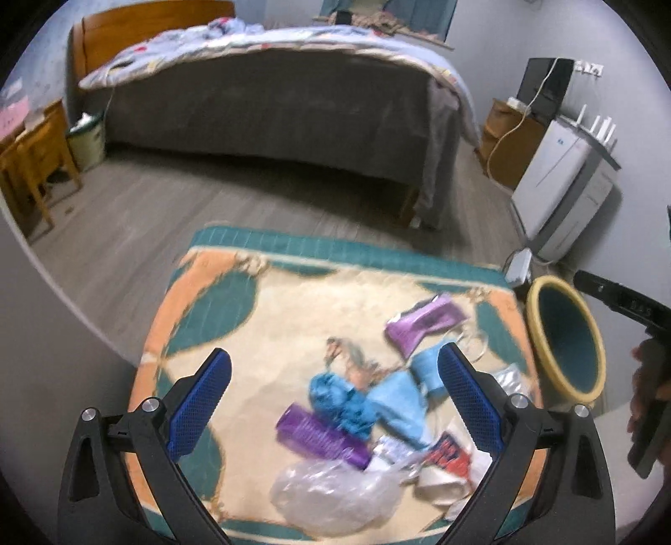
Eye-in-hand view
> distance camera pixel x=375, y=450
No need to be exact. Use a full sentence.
The camera is separated from pixel x=375, y=450 by 0.21 meters.
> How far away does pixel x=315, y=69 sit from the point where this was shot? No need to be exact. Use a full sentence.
The camera depth at pixel x=315, y=69 is 0.54 meters.
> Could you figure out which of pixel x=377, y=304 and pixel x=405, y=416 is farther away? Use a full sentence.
Measured from the camera, the farther of pixel x=377, y=304 and pixel x=405, y=416 is pixel x=377, y=304.
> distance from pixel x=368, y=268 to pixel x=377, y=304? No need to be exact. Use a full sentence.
The distance separating pixel x=368, y=268 and pixel x=377, y=304 is roughly 0.05 meters.
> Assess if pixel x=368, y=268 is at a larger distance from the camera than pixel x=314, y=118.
no
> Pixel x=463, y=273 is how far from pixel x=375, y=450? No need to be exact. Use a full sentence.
Taking depth into account, pixel x=375, y=450 and pixel x=463, y=273 are 0.28 meters apart.
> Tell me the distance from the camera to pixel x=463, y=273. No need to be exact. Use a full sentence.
Along the camera's viewing axis, pixel x=463, y=273 is 0.37 meters out.
